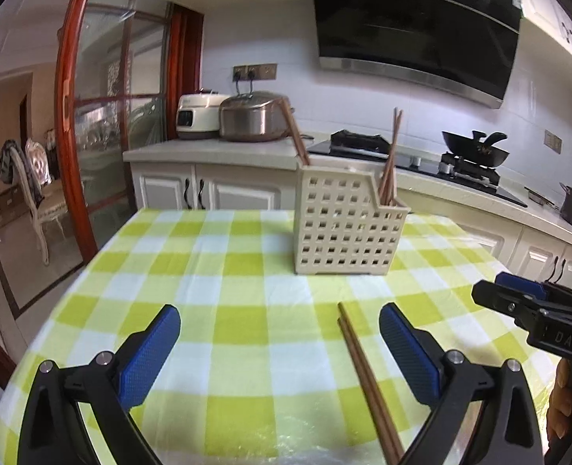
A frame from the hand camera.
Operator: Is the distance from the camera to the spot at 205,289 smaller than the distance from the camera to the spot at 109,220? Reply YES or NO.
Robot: YES
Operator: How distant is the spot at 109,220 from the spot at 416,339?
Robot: about 131.1 centimeters
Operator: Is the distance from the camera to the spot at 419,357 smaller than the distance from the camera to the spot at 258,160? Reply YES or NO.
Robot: YES
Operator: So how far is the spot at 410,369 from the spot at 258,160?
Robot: about 66.6 centimeters
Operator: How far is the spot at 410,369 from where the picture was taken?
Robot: about 7.6 centimeters
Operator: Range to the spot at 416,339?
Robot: about 8.0 centimeters
